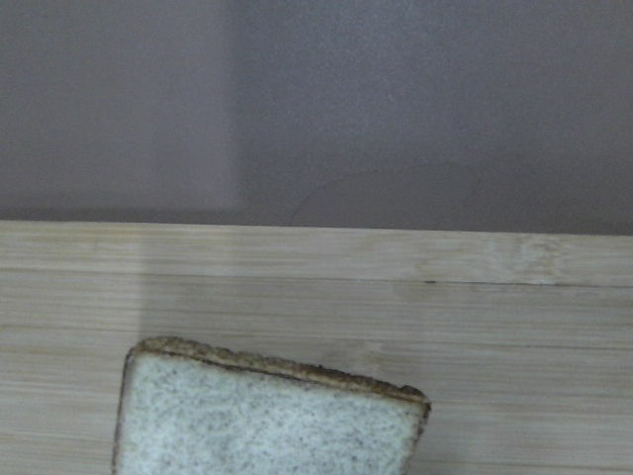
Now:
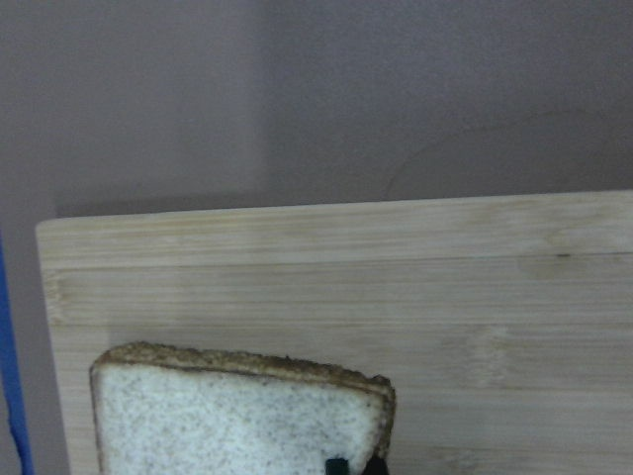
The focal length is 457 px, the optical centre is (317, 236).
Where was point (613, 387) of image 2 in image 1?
[469, 401]
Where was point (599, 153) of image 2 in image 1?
[468, 200]
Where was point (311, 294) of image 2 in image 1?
[212, 304]
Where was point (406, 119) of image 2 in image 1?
[312, 157]
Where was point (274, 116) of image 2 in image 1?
[197, 144]
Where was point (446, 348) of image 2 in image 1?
[329, 360]
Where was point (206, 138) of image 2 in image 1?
[132, 157]
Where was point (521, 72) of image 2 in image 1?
[408, 128]
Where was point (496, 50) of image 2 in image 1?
[388, 108]
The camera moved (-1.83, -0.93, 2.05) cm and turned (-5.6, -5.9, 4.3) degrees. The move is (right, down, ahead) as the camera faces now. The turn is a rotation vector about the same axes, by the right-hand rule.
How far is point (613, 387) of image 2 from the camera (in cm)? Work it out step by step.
Match in image 1: (469, 401)
Lens distortion: small
Corrected for the turn = (469, 401) rotated by (5.6, 5.9, -4.3) degrees = (529, 344)
Parallax in x = 529 - 613 = -84 px
Pixels from centre = 529 - 317 = 212 px
Depth = (focal length * move right - pixels from centre * move ahead) / parallax = (457 * (-1.83) - 212 * 2.05) / (-84) = (-836.31 - 434.6) / (-84) = -1270.91 / (-84) = 15.1 cm
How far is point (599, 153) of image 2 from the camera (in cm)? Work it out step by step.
Match in image 1: (468, 200)
Lens distortion: small
Corrected for the turn = (468, 200) rotated by (5.6, 5.9, -4.3) degrees = (520, 138)
Parallax in x = 520 - 599 = -79 px
Pixels from centre = 520 - 317 = 203 px
Depth = (focal length * move right - pixels from centre * move ahead) / parallax = (457 * (-1.83) - 203 * 2.05) / (-79) = (-836.31 - 416.15) / (-79) = -1252.46 / (-79) = 15.9 cm
